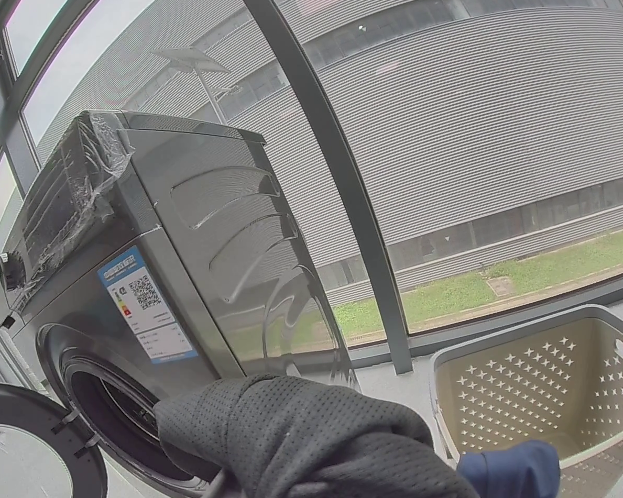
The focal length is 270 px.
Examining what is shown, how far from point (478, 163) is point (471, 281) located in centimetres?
39.2

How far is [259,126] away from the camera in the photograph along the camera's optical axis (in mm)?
882

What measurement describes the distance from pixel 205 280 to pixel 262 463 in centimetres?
20.1

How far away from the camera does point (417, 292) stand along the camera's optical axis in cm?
95.2

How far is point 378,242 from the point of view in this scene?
788mm

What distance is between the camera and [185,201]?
0.251m

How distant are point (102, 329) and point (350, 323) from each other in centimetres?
90.3

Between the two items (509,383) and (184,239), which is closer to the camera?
(184,239)

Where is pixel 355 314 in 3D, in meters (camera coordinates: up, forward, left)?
(-0.243, 1.007, -0.169)

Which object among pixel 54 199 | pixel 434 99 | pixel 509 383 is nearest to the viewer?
pixel 54 199

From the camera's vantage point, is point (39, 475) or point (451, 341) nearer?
point (39, 475)

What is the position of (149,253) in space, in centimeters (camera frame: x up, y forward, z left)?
(0.0, 19.1, 12.6)

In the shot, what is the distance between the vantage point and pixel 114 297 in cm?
20.9

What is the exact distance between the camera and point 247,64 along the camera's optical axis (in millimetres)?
830

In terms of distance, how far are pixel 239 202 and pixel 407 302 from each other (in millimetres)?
794

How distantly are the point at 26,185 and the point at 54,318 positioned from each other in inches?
59.32

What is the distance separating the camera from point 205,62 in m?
0.861

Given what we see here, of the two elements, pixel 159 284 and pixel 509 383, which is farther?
pixel 509 383

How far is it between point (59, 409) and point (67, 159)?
0.535m

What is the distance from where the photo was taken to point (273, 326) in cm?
33.0

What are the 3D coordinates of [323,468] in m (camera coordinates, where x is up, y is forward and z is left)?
(-0.061, 0.061, -0.006)

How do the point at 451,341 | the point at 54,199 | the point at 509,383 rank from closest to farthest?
1. the point at 54,199
2. the point at 509,383
3. the point at 451,341

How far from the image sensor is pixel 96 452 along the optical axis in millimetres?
365
